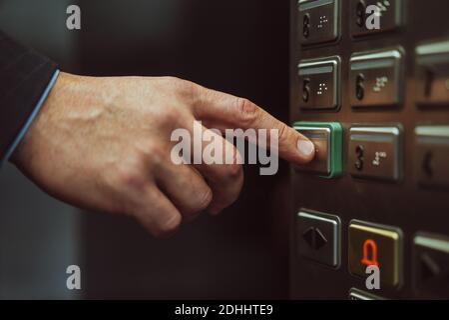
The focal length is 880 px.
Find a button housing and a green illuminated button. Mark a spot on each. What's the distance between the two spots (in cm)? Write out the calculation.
Button housing: at (383, 250), depth ≈ 50.1 cm
Green illuminated button: at (323, 147), depth ≈ 53.5 cm
Difference in the image plane ≈ 6.6 cm
Depth difference = 53.5 − 50.1 = 3.4 cm
Distance = √(difference in the image plane² + depth difference²) = √(6.6² + 3.4²) = 7.4 cm
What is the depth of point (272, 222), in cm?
70.4
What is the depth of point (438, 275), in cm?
46.9
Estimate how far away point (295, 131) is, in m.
0.554
